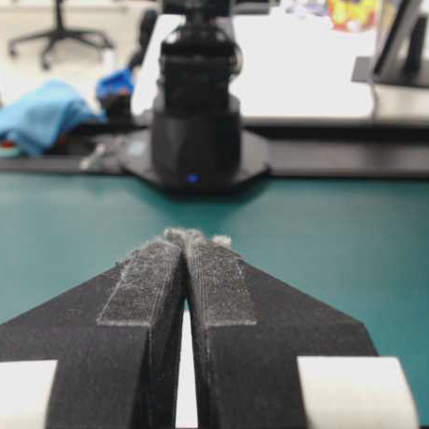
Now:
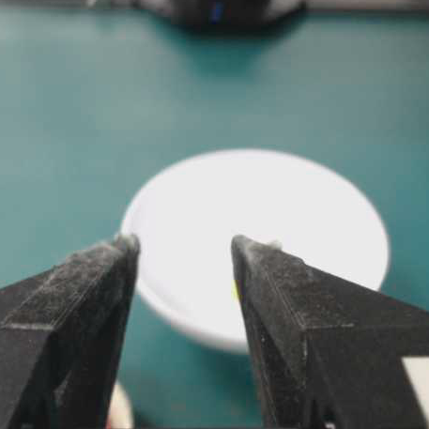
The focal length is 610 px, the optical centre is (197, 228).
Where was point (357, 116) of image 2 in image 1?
[313, 270]
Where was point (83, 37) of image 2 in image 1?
[76, 200]
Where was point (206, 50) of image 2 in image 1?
[183, 212]
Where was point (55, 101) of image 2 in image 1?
[51, 257]
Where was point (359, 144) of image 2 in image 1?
[314, 295]
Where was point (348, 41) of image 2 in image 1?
[306, 204]
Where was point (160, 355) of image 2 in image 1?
out of view
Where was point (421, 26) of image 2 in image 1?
[368, 191]
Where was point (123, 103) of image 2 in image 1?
[110, 259]
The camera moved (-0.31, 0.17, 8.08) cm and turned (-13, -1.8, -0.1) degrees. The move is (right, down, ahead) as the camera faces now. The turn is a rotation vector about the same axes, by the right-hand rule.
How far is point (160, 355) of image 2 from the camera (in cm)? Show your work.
In image 1: out of view, so can't triangulate
Depth by eye ≈ 37.7 cm
